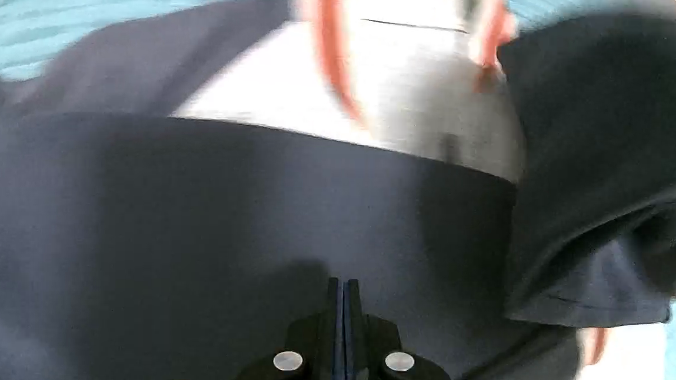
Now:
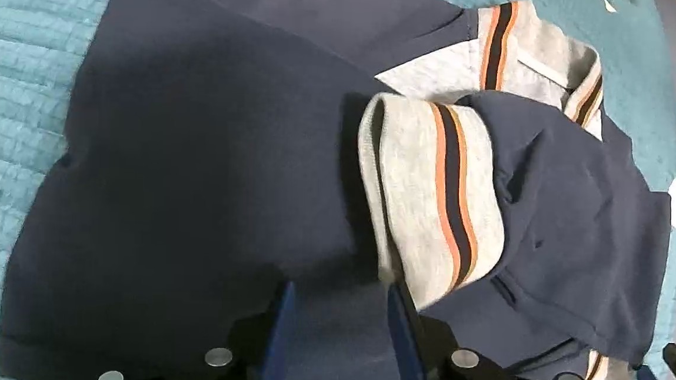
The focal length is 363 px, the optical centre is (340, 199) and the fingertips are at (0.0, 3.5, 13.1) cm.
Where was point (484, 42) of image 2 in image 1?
[316, 20]
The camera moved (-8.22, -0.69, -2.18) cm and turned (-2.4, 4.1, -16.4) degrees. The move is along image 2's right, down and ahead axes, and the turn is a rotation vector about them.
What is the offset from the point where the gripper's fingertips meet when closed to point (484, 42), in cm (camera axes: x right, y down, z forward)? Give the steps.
Same point in image 1: (316, 20)
Lens distortion: too large to triangulate
Estimated depth ≈ 18.9 cm
Right of the camera ≈ 8.6 cm
Down from the camera ≈ -9.3 cm
From the fingertips = (right, down, depth) - fingertips = (8.6, -9.3, 18.9) - (0.0, 3.5, 13.1) = (8.6, -12.8, 5.8) cm
Is that point where the fingertips would close? no
